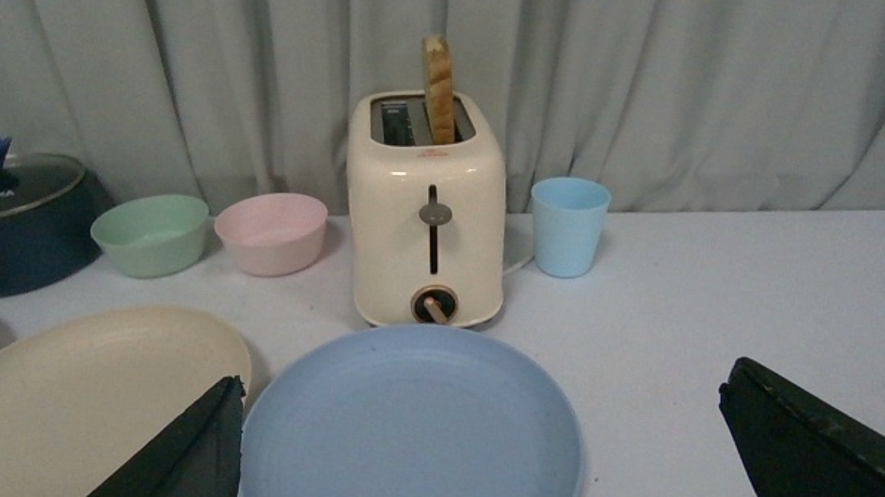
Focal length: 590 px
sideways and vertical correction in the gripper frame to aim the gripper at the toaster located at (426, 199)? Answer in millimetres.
Aligning the claw with the toaster located at (426, 199) in gripper coordinates takes 2 millimetres to the right and 124 millimetres down.
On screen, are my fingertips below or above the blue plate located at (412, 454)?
In the picture, the fingertips are above the blue plate located at (412, 454).
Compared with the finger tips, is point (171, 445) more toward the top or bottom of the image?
Point (171, 445) is nearer the bottom of the image than the finger tips.
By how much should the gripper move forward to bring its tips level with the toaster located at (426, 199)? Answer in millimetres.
332 millimetres in the pointing direction.
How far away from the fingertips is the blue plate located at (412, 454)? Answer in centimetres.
Distance is 32.8 centimetres.
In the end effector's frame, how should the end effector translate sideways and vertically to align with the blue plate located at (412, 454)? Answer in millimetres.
The gripper should go 8 millimetres to the left and 257 millimetres down.
